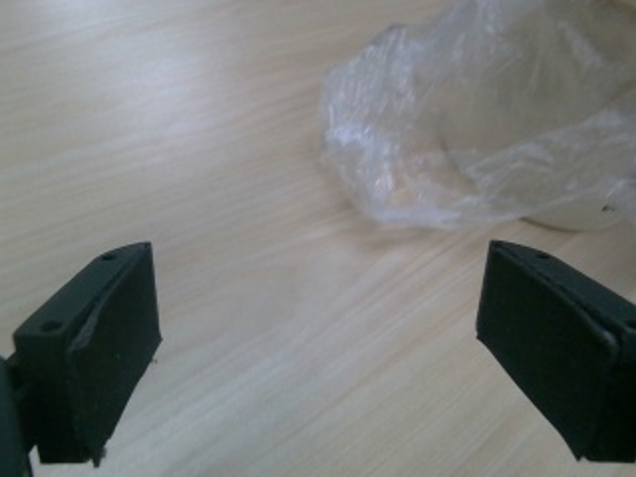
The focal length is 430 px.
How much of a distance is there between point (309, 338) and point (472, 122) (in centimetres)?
15.0

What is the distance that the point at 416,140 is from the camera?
0.837 ft

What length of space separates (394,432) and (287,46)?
28.6 centimetres

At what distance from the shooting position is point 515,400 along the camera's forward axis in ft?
0.65

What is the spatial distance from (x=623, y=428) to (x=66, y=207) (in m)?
0.23

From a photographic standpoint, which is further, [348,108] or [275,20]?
[275,20]

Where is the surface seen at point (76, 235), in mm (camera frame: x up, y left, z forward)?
(1, 117, 199)

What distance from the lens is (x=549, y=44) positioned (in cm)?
20.7

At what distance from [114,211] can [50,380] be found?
0.550 ft

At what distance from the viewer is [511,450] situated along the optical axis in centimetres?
18.3

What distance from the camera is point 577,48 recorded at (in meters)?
0.20

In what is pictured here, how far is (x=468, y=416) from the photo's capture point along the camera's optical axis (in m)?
0.19

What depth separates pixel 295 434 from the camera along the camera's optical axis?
0.17 m

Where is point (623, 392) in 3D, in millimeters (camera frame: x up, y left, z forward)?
(-23, -45, 68)

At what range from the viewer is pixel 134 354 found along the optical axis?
0.08 meters

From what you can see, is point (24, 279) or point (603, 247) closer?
point (24, 279)

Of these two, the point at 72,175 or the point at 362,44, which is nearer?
the point at 72,175

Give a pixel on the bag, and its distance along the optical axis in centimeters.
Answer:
[493,120], 23.8 centimeters
